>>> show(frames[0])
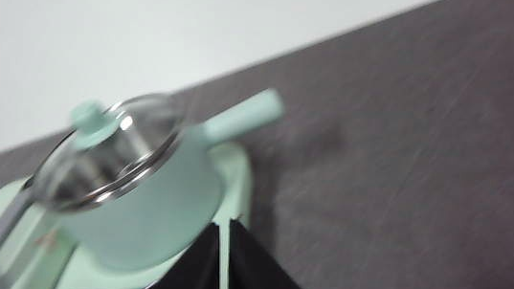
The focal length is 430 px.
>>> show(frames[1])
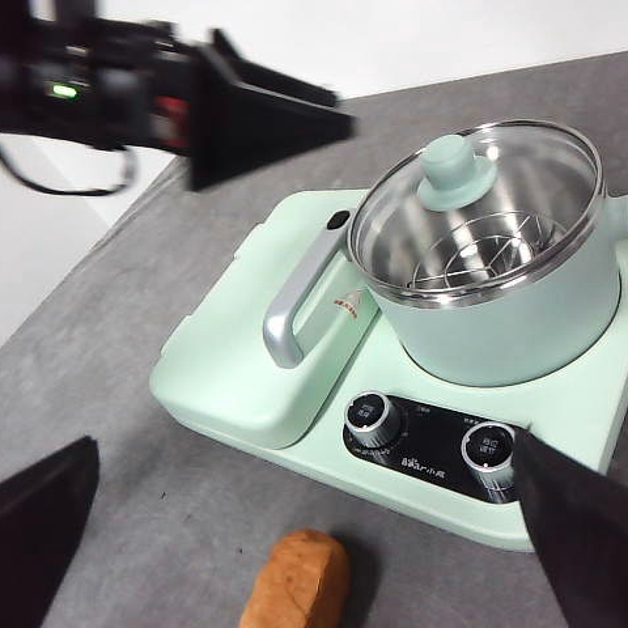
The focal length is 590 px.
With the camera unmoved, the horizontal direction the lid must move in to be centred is left.
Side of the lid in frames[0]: left.
